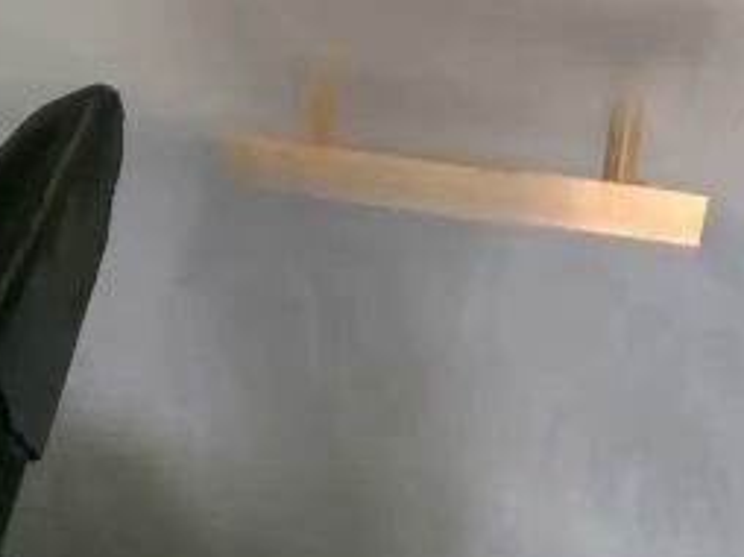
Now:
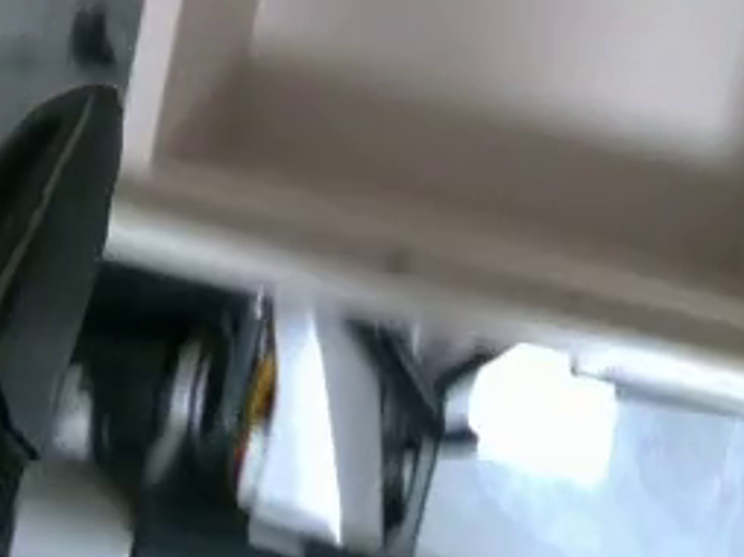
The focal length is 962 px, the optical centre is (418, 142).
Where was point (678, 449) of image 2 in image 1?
out of view
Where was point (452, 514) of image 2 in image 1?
out of view
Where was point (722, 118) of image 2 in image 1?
out of view
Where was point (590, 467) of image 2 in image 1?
out of view
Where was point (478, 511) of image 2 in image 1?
out of view
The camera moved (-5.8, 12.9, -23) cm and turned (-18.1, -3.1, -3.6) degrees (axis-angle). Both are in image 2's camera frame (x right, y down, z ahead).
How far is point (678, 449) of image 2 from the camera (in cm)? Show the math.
Match in image 1: out of view, so can't triangulate
Estimated depth: about 99.8 cm
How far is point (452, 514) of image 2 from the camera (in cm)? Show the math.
Match in image 1: out of view, so can't triangulate
Estimated depth: about 103.0 cm
